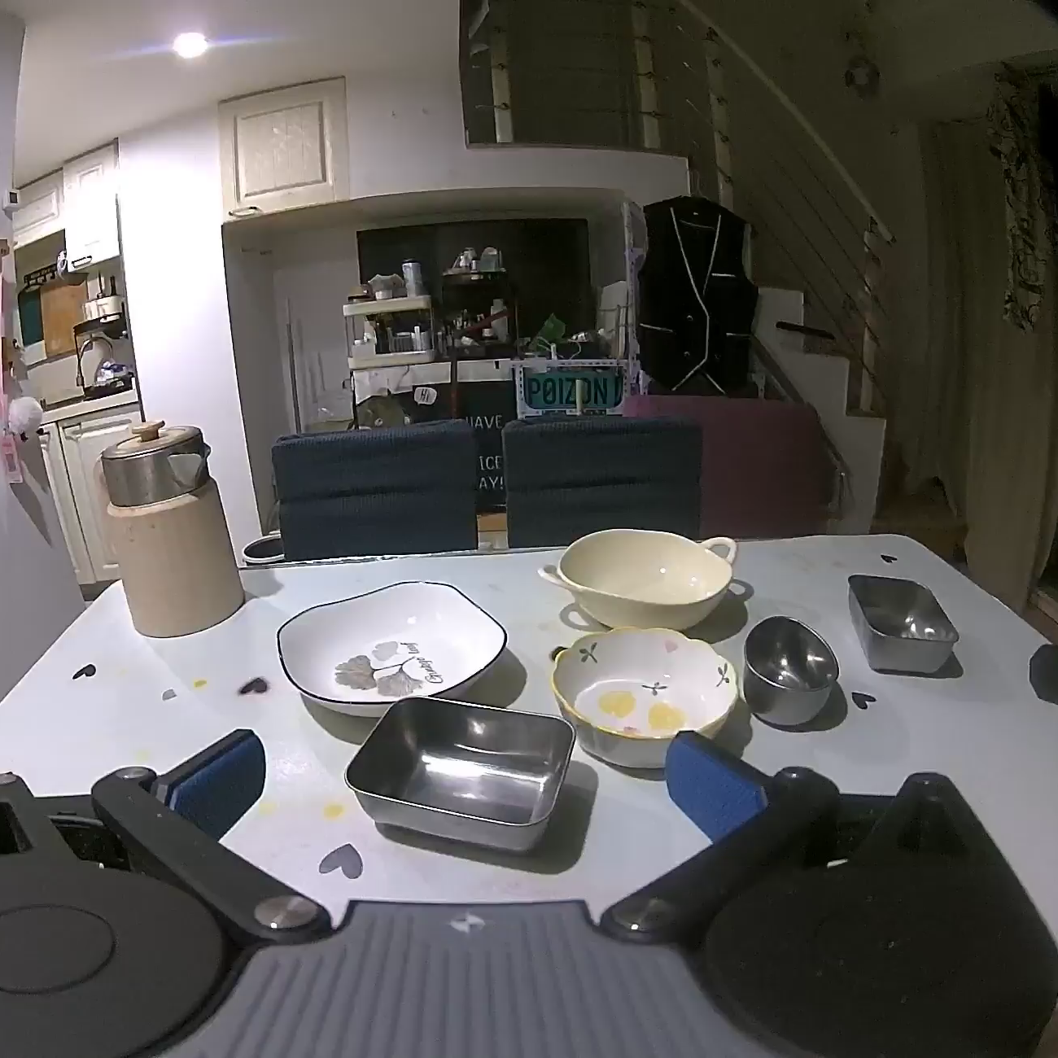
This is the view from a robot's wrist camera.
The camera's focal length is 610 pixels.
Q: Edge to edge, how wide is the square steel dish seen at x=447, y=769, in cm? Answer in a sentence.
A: The square steel dish seen at x=447, y=769 is roughly 13.8 centimetres across.
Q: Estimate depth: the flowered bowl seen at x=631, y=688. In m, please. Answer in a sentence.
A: Seen from the camera, the flowered bowl seen at x=631, y=688 lies at a depth of 0.507 metres.
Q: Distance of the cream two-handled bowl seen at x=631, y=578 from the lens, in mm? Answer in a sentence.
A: Relative to the camera, the cream two-handled bowl seen at x=631, y=578 sits at a depth of 686 millimetres.
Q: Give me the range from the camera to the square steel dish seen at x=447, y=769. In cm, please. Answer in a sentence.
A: In camera coordinates, the square steel dish seen at x=447, y=769 has a depth of 43.7 centimetres.
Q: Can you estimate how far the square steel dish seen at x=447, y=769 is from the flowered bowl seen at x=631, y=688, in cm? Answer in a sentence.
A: The flowered bowl seen at x=631, y=688 and the square steel dish seen at x=447, y=769 sit about 17.8 centimetres from each other.
